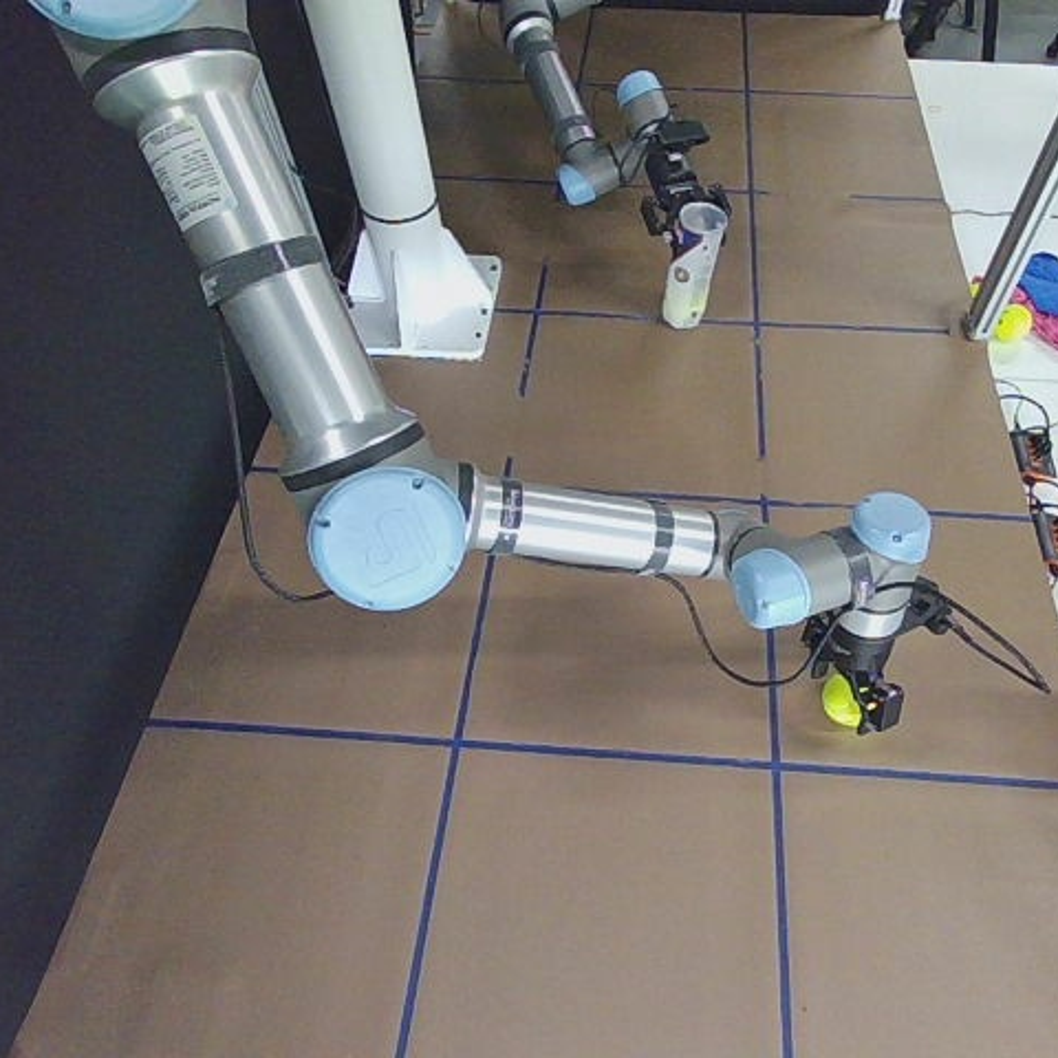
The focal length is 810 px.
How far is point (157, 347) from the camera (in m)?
1.130
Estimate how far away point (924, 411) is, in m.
1.348
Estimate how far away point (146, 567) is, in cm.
116.7
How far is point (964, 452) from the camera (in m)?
1.295
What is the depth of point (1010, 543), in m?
1.198
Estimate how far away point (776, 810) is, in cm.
97.8
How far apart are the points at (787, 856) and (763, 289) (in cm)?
100.4
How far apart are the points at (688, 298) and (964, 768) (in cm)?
84.2
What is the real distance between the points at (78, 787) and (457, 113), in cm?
155.3
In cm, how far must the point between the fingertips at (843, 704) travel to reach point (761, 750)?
11.7
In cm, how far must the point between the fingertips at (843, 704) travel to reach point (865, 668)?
12.4
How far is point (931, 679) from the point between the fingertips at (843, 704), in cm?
14.8
